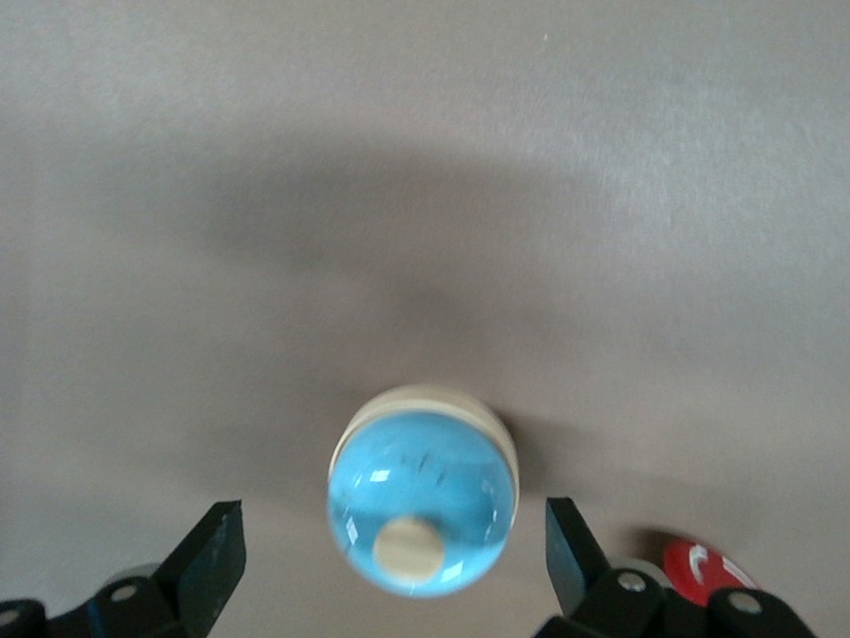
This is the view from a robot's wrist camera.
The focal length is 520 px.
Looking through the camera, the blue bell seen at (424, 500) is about 14 cm away.
